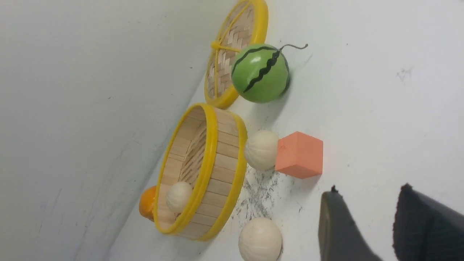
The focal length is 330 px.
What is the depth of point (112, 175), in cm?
92.7
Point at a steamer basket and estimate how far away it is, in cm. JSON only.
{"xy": [205, 162], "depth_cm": 45.2}
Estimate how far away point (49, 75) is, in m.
0.74
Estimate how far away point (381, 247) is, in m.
0.25
